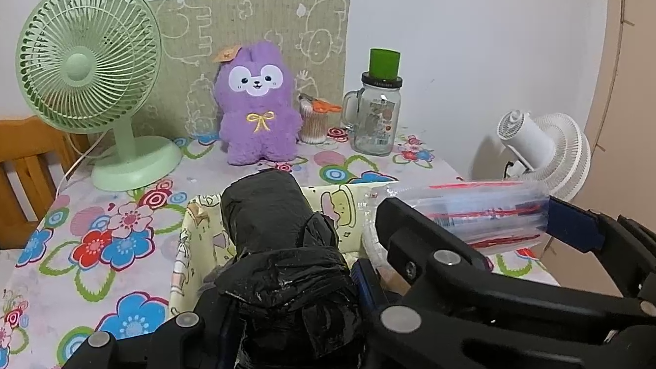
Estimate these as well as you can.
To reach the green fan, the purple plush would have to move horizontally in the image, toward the left.
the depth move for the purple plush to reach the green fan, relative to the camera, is closer
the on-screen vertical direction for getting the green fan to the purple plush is down
